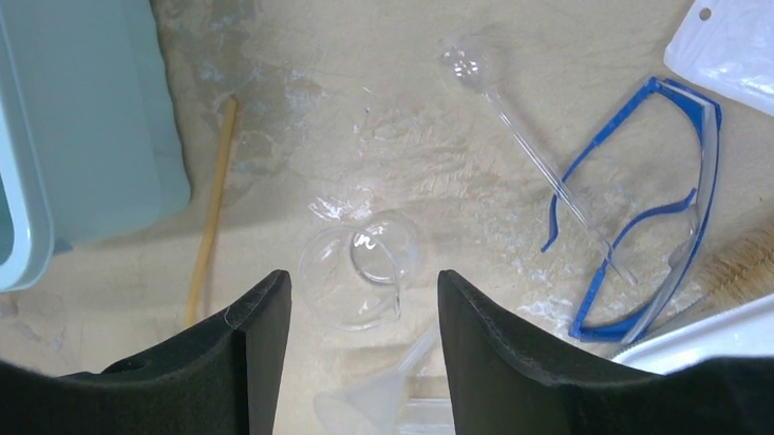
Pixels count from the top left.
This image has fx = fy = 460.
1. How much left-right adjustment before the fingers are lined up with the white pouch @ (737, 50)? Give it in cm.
18.9 cm right
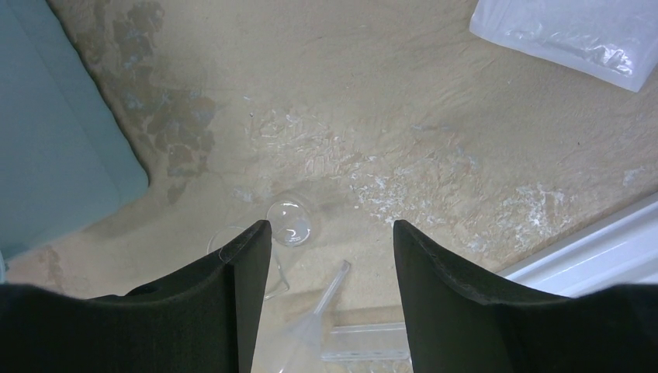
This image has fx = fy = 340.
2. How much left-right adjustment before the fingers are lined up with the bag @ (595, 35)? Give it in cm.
14.1 cm right
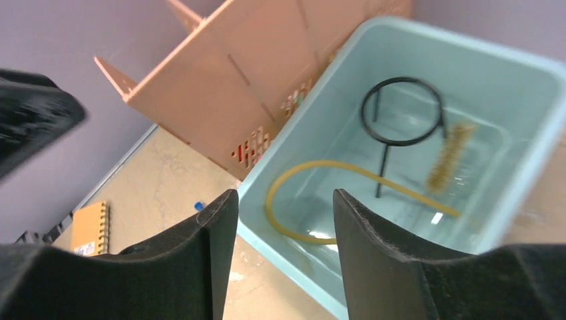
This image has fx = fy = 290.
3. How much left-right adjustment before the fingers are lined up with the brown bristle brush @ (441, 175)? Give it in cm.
18.2 cm right
